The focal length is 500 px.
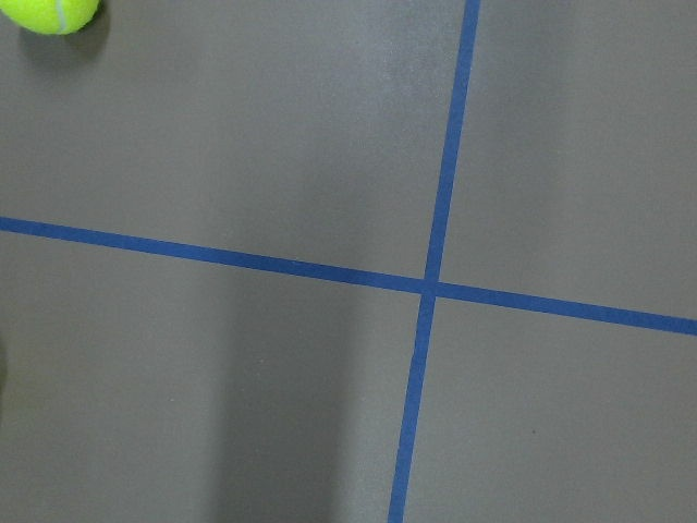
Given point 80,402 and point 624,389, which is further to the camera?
point 80,402

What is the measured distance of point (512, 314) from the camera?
341 millimetres

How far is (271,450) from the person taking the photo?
0.350m

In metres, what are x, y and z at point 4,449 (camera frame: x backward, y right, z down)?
(-0.365, -0.251, 0.139)

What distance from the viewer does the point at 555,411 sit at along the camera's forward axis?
337 millimetres

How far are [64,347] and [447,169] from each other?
0.991 feet

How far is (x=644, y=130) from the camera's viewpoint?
33.8 cm

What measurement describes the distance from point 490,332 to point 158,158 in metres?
0.265

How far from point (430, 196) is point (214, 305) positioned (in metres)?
0.171

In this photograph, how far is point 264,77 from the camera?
36.0 cm

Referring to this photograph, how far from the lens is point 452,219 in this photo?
346 millimetres

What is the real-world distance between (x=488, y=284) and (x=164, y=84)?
0.272 meters

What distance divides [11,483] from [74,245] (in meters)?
0.179

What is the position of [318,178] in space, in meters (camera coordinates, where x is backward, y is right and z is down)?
(-0.354, -0.021, -0.057)

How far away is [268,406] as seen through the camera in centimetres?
35.1

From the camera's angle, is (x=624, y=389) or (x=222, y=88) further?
(x=222, y=88)

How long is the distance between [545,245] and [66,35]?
0.378m

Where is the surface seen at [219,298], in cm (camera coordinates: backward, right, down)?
(-35.7, -9.2, 2.7)

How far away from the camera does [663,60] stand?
33.8 centimetres

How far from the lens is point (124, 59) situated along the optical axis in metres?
0.368

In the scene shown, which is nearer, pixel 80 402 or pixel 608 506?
pixel 608 506
